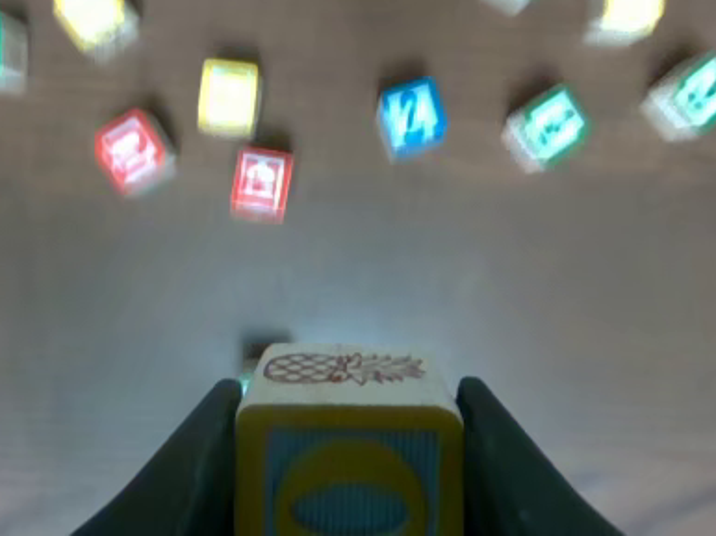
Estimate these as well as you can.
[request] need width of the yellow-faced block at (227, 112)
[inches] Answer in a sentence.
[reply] The width of the yellow-faced block at (227, 112) is 1.2 inches.
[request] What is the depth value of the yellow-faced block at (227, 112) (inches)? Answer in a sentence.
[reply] Relative to the camera, the yellow-faced block at (227, 112) sits at a depth of 12.6 inches.
